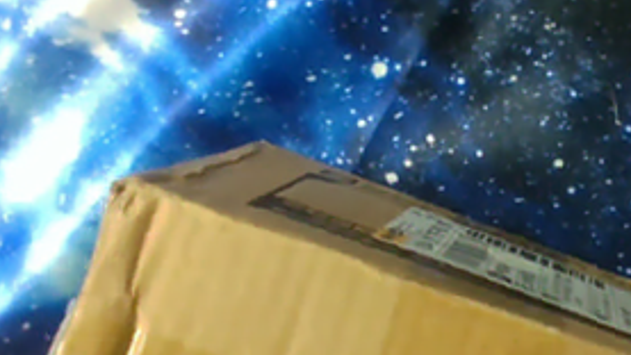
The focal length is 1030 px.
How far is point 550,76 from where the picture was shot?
38.9 centimetres

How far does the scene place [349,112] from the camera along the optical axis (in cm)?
40.7

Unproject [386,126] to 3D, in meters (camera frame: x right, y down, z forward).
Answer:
(0.028, -0.020, 0.404)

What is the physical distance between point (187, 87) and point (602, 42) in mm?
163

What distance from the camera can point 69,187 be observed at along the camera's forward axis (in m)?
0.427

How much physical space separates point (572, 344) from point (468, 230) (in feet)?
0.360

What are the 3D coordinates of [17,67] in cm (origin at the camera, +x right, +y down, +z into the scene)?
(-11.8, -4.4, 42.9)

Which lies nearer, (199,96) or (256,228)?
(256,228)

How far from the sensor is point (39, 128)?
0.429m

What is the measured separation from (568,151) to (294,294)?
15.9 centimetres

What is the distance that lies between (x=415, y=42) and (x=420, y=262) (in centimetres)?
13.2

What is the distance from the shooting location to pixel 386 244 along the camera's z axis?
0.983ft

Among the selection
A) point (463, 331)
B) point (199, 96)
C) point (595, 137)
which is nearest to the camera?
point (463, 331)

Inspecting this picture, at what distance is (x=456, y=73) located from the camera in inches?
15.65

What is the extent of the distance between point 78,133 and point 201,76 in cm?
5.6

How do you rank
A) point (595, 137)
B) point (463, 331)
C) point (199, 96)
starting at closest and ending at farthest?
point (463, 331), point (595, 137), point (199, 96)

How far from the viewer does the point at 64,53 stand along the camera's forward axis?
42.4 centimetres

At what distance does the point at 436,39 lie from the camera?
1.301 ft

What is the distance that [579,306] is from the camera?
304mm

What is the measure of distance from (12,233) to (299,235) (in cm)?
19.8

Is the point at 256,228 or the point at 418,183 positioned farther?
the point at 418,183

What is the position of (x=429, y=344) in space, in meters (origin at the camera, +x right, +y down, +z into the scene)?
(0.030, 0.044, 0.267)

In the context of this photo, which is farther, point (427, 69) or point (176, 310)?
point (427, 69)
